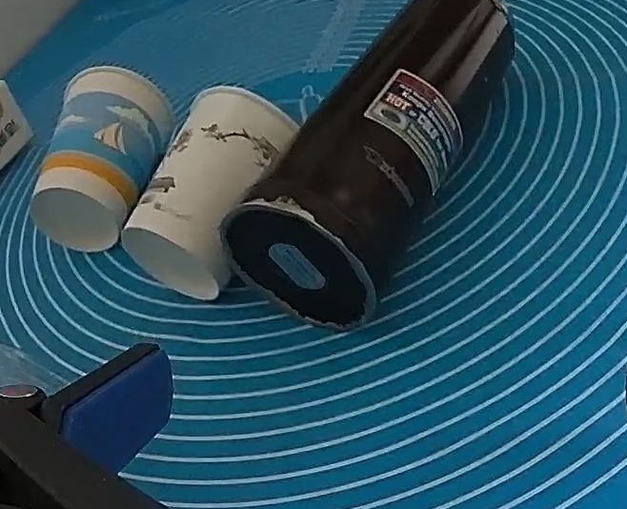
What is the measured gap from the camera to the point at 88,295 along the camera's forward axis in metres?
0.356

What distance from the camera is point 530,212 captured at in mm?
304

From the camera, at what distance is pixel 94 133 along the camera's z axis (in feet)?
1.182

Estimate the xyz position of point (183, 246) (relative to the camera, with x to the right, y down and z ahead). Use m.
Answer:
(-0.054, -0.003, 0.292)

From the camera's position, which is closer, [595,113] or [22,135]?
[595,113]

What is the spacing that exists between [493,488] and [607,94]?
0.752 ft

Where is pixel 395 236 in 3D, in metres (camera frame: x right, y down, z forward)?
(0.031, -0.007, 0.266)

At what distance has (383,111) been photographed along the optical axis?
0.936 ft

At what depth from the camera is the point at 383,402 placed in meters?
0.258

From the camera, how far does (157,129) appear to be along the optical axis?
379 mm

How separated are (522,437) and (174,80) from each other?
0.375 meters

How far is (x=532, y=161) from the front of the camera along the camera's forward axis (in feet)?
1.077

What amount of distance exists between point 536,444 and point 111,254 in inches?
9.63

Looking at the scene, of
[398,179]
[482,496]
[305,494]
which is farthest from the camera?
[398,179]

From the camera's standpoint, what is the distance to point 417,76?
300 mm

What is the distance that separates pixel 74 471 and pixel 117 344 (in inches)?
9.99

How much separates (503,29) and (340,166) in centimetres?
14.1

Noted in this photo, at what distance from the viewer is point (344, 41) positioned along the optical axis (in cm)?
47.5

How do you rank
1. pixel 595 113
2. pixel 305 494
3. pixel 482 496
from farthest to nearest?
pixel 595 113
pixel 305 494
pixel 482 496

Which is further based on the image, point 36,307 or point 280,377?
point 36,307

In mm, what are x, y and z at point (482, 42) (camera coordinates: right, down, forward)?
(81, -103, 327)

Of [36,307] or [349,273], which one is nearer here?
[349,273]
